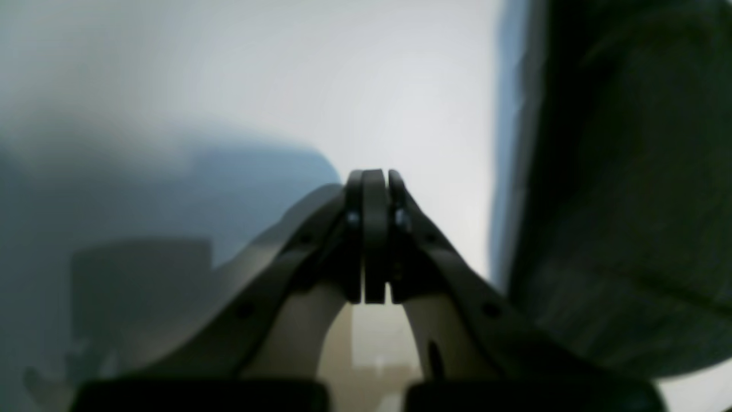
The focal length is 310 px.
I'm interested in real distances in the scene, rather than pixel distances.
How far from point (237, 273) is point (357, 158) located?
6.5 cm

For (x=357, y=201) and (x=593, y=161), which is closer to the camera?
(x=357, y=201)

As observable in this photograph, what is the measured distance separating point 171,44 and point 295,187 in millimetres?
66

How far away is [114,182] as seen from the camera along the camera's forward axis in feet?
0.362

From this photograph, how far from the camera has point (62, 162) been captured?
10.6 cm

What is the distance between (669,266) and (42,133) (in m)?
0.279

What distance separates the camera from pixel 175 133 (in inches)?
4.39

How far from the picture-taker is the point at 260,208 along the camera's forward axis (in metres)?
0.119

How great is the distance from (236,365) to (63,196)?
107 millimetres

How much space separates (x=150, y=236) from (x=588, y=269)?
0.195m

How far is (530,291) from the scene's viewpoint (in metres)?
0.148

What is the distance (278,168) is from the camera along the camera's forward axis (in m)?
0.120

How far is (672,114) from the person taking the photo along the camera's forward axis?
156mm

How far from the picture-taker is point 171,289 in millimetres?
117

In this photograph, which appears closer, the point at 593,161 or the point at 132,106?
the point at 132,106

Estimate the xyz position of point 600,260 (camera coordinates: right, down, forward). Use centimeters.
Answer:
(11.4, 2.5, 15.5)

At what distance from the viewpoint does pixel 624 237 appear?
156mm

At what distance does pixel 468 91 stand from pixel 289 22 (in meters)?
0.076

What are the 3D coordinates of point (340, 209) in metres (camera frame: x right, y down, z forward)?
(-0.010, 0.000, 0.094)

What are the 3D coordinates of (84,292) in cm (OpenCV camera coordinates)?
(-10.5, 3.0, 11.2)
